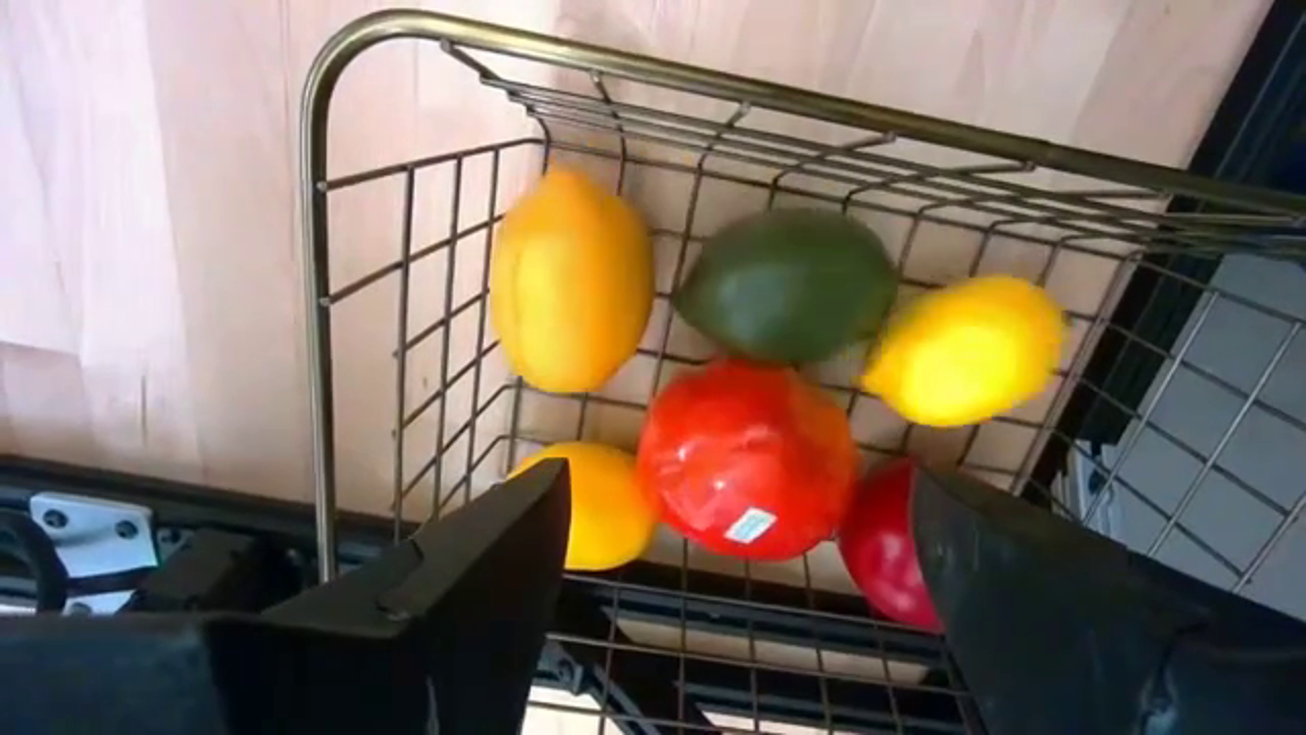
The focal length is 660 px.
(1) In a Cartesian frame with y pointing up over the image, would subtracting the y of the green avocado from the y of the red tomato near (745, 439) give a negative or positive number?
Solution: Negative.
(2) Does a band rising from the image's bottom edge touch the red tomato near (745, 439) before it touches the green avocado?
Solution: Yes.
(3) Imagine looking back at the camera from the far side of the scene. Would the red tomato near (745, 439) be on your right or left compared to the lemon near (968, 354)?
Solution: Right.
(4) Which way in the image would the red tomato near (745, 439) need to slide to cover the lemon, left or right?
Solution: Right.
